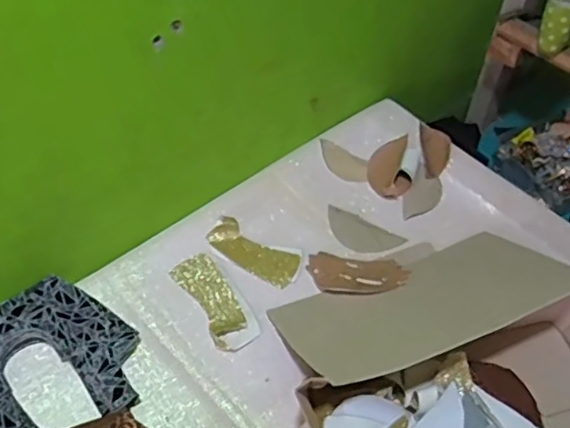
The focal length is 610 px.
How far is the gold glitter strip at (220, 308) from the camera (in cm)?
72.7
